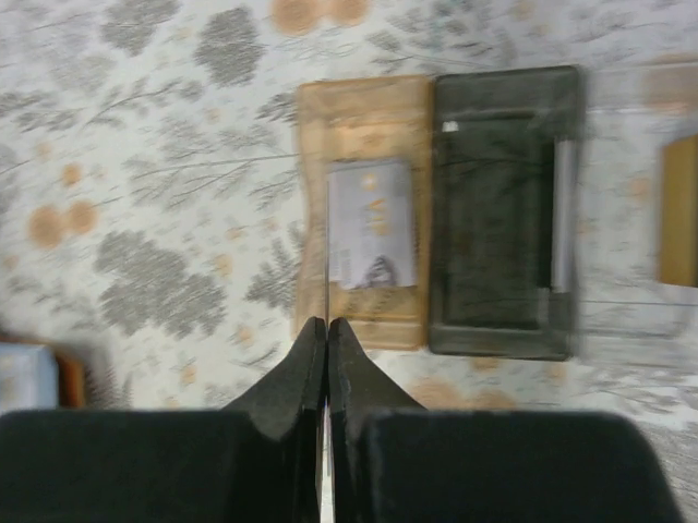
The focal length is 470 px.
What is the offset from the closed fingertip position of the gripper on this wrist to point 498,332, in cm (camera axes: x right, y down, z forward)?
(11.0, 2.9, 18.0)

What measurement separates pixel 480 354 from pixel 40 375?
372 mm

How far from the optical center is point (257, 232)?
0.366m

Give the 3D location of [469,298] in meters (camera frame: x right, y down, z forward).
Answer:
(0.084, 0.026, 0.332)

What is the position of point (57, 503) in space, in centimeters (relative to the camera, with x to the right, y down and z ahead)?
(-1.9, 1.5, 2.9)

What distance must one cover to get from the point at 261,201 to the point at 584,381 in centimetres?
26.3

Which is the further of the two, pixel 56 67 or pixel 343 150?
pixel 56 67

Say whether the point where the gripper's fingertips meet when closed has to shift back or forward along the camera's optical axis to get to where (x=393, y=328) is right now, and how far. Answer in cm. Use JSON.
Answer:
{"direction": "forward", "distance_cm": 19.6}

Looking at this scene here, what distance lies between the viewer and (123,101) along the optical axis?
38.9 centimetres

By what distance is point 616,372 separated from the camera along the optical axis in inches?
12.38

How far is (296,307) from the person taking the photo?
36.1 centimetres

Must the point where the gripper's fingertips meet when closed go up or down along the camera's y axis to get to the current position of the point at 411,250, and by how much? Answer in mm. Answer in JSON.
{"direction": "up", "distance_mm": 28}

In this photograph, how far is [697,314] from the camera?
0.303 meters

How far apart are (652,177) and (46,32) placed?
1.620 feet

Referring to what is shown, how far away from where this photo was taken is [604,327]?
0.315 meters

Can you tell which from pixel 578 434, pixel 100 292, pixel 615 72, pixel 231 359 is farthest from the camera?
pixel 100 292

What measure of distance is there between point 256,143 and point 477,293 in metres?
0.199

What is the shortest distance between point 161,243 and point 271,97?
14.8cm

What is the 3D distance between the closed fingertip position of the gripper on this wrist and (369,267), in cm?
18.9

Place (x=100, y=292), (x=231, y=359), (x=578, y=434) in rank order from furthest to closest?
(x=100, y=292) → (x=231, y=359) → (x=578, y=434)

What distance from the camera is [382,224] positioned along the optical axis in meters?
0.334

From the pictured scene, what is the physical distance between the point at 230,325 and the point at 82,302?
145 millimetres

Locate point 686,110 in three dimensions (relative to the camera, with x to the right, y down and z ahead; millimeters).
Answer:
(210, -94, 301)

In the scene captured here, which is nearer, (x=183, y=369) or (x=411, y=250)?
(x=411, y=250)

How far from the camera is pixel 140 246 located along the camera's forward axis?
15.35 inches

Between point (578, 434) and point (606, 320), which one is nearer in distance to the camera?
point (578, 434)

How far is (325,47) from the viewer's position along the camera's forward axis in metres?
0.350
